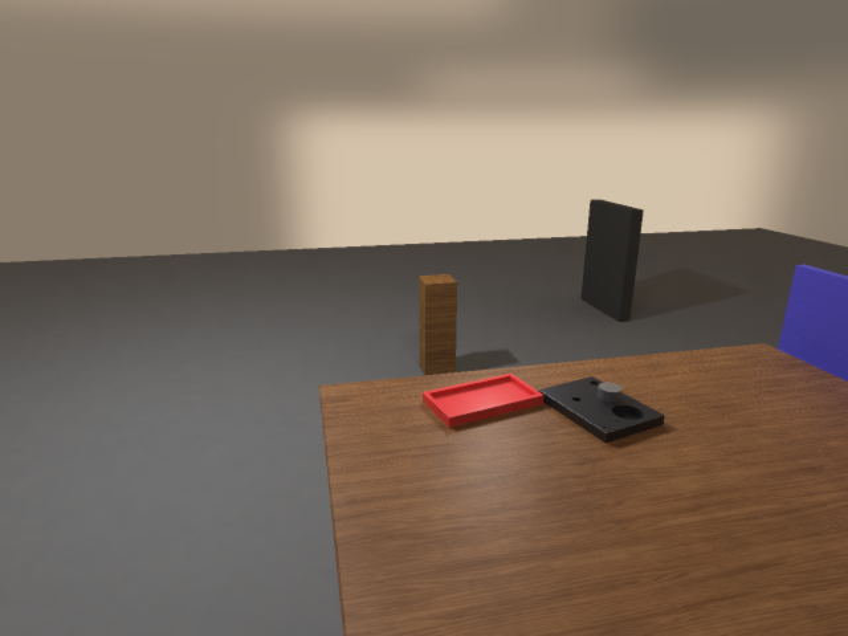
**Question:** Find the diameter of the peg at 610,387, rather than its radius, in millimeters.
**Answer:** Around 34 mm

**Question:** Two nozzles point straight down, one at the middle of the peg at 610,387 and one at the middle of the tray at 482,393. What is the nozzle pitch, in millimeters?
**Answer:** Around 193 mm

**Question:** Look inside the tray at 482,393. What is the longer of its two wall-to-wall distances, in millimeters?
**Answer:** Around 150 mm

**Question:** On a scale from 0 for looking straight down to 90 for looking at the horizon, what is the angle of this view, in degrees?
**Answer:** Around 71°

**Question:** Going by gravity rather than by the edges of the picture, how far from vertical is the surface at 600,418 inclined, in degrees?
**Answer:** Around 90°

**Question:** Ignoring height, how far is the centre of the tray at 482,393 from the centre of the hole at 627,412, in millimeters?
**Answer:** Around 213 mm

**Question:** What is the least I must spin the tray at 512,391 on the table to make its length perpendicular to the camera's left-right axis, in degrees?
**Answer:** Around 65°

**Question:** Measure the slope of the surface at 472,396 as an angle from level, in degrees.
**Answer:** Around 0°

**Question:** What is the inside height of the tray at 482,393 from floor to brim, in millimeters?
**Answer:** Around 8 mm

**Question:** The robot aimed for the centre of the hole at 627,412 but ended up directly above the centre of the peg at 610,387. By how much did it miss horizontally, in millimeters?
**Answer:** Around 49 mm

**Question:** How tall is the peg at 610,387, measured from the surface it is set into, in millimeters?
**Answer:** Around 17 mm

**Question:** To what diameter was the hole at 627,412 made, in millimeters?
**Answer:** Around 44 mm

